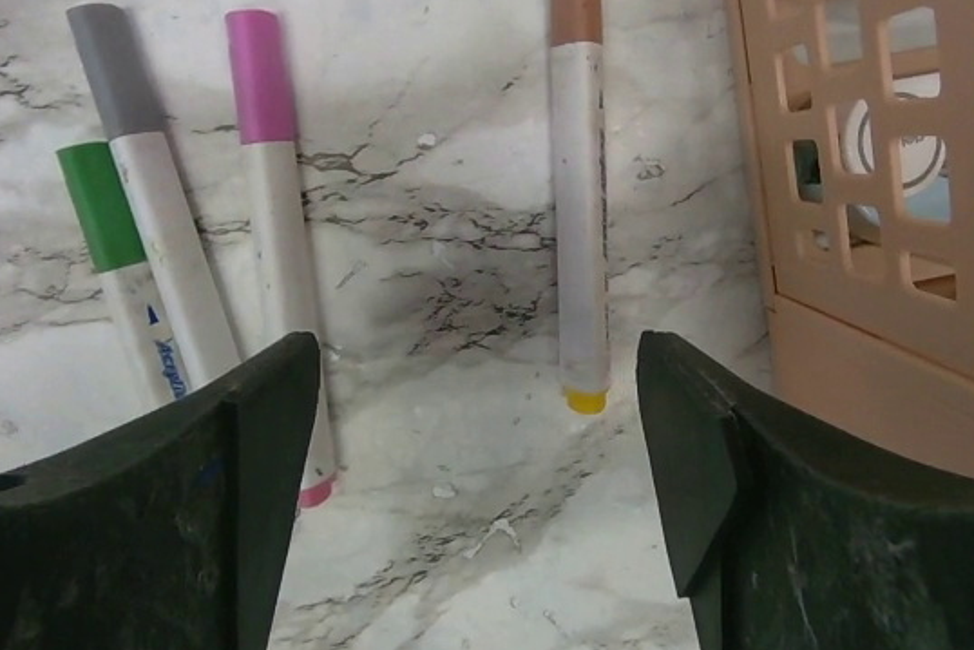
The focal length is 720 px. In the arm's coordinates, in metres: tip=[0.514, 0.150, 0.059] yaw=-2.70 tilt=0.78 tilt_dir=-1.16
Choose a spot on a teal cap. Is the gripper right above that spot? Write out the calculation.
Teal cap: pixel (85, 163)
Spot straight below the gripper: (476, 314)
Gap right in the image ≈ -0.091 m
Gap up in the image ≈ 0.040 m
Image right, in the arm's axes = (cos(yaw), sin(yaw)) = (cos(-2.70), sin(-2.70)) = (-0.904, -0.427)
Image up, in the arm's axes = (-sin(yaw), cos(yaw)) = (0.427, -0.904)
Move = gap right * image right + gap up * image up = -0.091 * (-0.904, -0.427) + 0.040 * (0.427, -0.904) = (0.099, 0.003) m
Goal = tip + move = (0.514, 0.150) + (0.099, 0.003) = (0.613, 0.153) m
Distance to move = sqrt(0.099^2 + 0.003^2) = 0.099 m
Lined up (within 0.02 m)? 0.099 >= 0.02, so no
